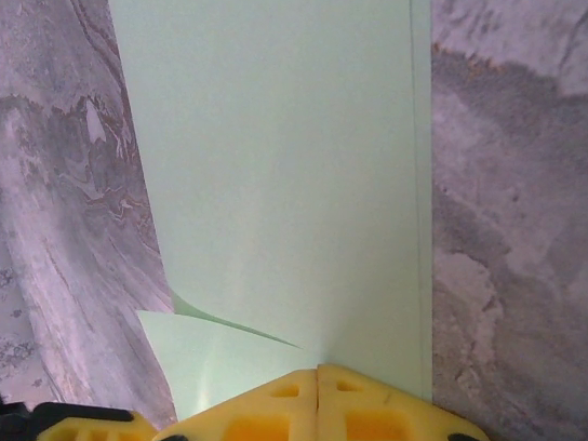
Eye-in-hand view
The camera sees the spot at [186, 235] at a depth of 130 mm.
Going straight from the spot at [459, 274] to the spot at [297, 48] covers 48 mm.
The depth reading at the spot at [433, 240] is 64 mm.
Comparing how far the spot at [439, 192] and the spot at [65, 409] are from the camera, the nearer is the spot at [439, 192].
